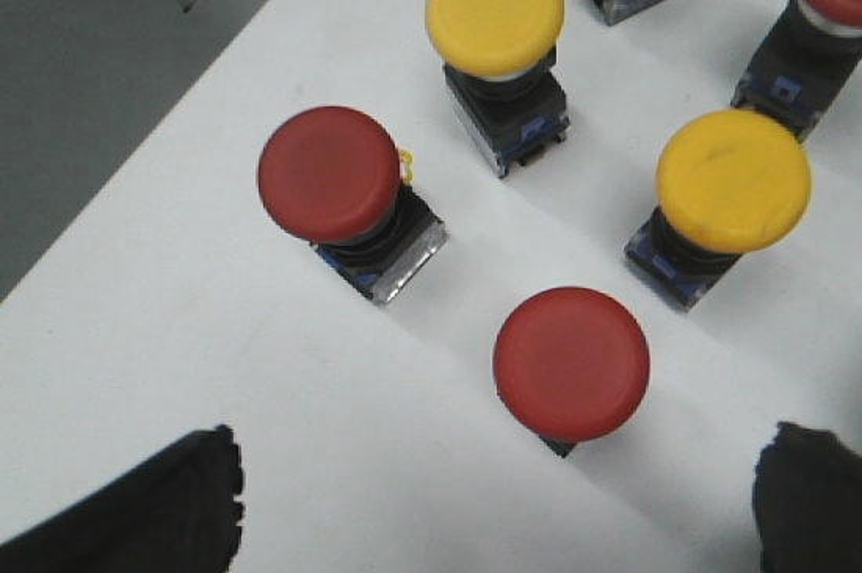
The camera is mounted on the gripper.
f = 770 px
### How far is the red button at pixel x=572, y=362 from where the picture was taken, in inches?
about 7.3 in

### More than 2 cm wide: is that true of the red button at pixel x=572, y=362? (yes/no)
yes

